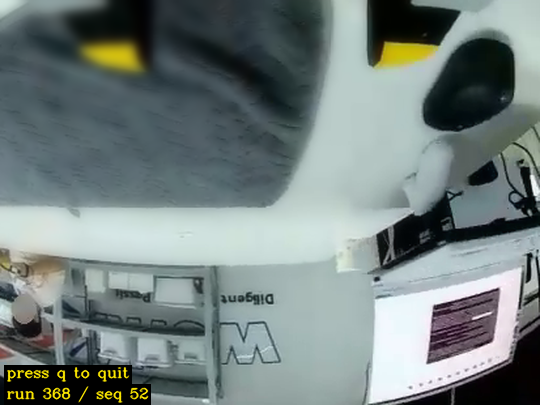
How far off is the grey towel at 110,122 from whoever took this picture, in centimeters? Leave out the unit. 19
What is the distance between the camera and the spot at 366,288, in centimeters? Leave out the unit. 264
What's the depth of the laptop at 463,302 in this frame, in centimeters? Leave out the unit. 37
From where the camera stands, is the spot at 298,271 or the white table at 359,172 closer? white table at 359,172
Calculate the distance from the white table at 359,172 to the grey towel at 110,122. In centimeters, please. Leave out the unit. 27
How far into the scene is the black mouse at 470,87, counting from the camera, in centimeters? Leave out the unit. 14
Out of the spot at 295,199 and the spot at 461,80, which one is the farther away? spot at 295,199
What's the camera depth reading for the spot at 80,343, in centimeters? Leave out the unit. 237
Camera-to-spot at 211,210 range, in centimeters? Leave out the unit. 43
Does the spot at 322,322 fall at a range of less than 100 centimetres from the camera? No.
